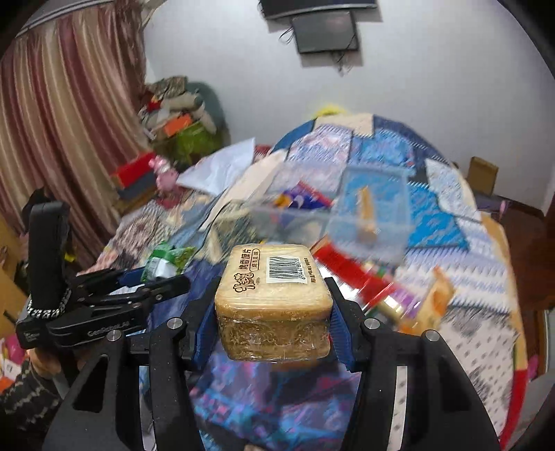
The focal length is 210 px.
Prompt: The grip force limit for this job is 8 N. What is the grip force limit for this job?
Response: 8 N

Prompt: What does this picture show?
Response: A gripper with dark jaws is in front of a tan, plastic-wrapped block with a barcode label, above a bed with a patchwork-style cover and various items on it.

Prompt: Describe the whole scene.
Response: The view looks down a bed with a blue, white and patterned cover, with clear bins and colourful items lying on it. Striped curtains hang on the left, and dark equipment is mounted on the pale wall at the back. Dark gripper parts and a tan wrapped block with a barcode fill the front of the view.

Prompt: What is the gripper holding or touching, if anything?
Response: It appears to be holding a tan, plastic-wrapped block with a barcode label.

Prompt: Is it the case that the spot at pixel <243, 113> is closer to the camera than the wrapped tan cake block @ <274, 295>?
Response: no

